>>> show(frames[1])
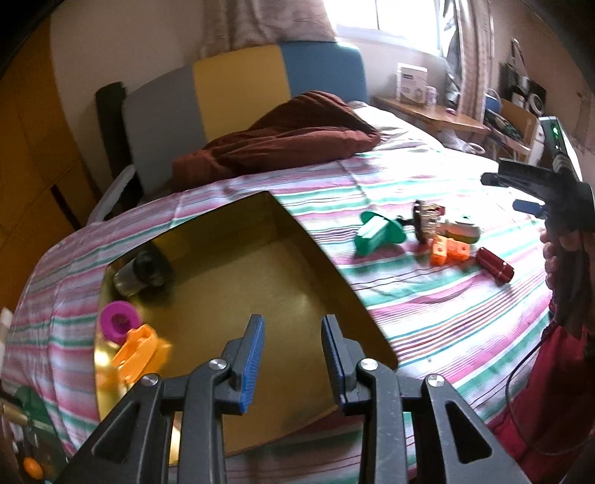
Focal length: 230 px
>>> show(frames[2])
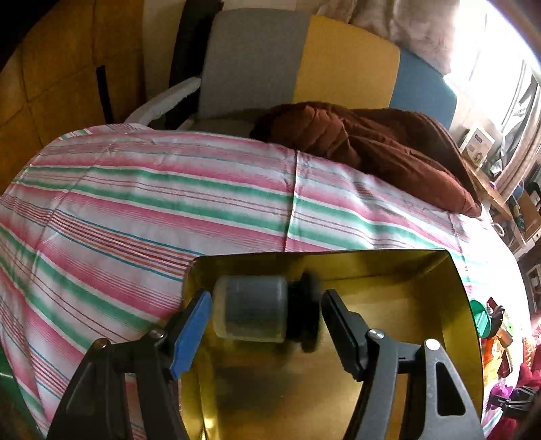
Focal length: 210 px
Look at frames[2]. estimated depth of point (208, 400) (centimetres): 12.0
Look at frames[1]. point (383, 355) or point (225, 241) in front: point (383, 355)
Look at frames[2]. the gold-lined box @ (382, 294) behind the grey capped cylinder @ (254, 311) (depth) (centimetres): 7.3
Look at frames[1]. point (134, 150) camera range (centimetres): 76.6
